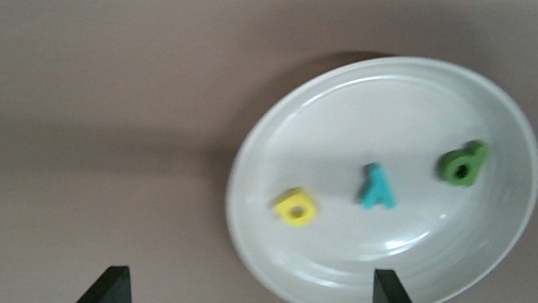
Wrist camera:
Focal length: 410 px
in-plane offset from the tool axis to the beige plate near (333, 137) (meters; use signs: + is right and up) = 0.04, 0.04
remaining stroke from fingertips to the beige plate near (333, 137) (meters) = 0.11
